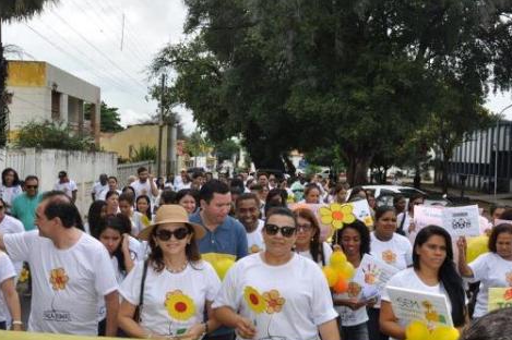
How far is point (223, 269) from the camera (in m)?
4.988
